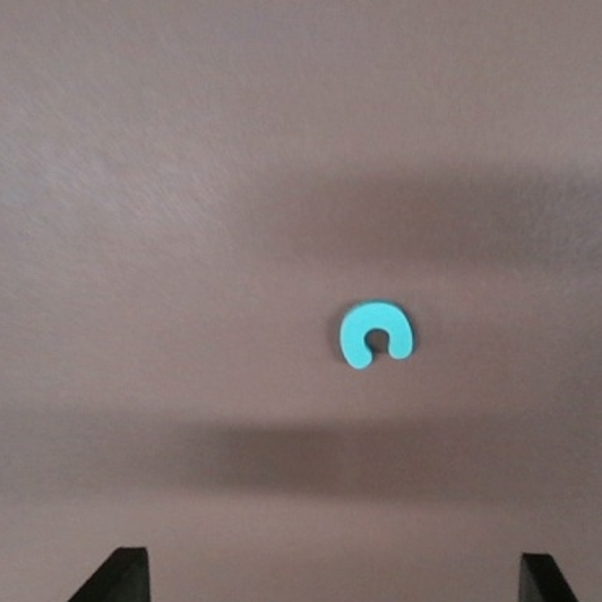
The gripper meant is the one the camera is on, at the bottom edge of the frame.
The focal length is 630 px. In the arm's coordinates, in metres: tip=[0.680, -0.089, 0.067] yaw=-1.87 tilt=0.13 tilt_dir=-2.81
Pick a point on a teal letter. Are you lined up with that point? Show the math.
Teal letter: at (374, 310)
Spot straight below the gripper: (332, 479)
Gap right in the image ≈ 0.015 m
Gap up in the image ≈ 0.063 m
Image right, in the arm's axes = (cos(yaw), sin(yaw)) = (cos(-1.87), sin(-1.87)) = (-0.295, -0.956)
Image up, in the arm's axes = (-sin(yaw), cos(yaw)) = (0.956, -0.295)
Move = gap right × image right + gap up × image up = 0.015 × (-0.295, -0.956) + 0.063 × (0.956, -0.295) = (0.056, -0.033) m
Goal = tip + move = (0.680, -0.089) + (0.056, -0.033) = (0.736, -0.122) m
Length of the move = √(0.056² + (-0.033)²) = 0.065 m
Lined up (within 0.02 m)? 0.065 ≥ 0.02, so no
